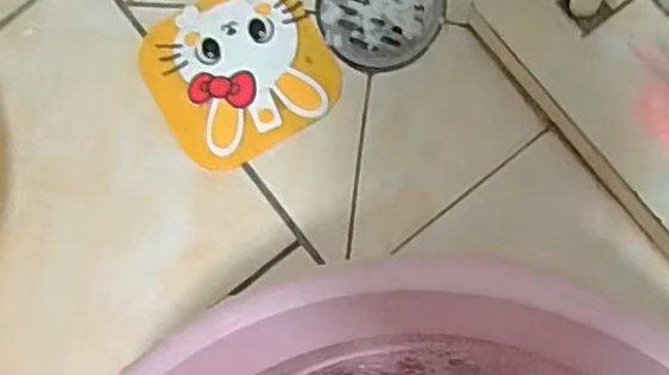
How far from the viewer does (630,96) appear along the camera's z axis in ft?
1.60

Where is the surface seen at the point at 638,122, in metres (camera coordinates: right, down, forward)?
(0.215, -0.045, 0.483)

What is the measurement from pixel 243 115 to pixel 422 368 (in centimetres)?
26.5

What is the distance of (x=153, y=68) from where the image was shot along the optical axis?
600 millimetres

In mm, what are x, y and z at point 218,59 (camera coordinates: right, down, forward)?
(-92, -102, 599)

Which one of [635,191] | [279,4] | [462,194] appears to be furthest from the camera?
[279,4]

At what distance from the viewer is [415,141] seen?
554 mm

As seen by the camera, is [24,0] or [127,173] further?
[24,0]

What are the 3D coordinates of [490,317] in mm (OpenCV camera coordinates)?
(88, 73, 382)

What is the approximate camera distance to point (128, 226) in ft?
1.89

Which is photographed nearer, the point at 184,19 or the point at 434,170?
the point at 434,170

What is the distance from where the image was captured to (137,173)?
1.907 feet

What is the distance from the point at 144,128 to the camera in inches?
23.20

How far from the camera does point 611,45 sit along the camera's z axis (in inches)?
19.71

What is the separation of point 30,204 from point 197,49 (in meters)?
0.18

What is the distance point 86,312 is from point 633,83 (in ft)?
1.48

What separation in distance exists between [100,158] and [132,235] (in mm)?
69

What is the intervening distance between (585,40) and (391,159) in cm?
16.8

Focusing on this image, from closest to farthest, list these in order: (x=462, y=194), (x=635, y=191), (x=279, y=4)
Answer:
(x=635, y=191)
(x=462, y=194)
(x=279, y=4)

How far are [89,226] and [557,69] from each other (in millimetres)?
380

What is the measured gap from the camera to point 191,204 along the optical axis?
22.52 inches

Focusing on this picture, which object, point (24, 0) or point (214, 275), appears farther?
point (24, 0)

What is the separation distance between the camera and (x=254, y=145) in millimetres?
576
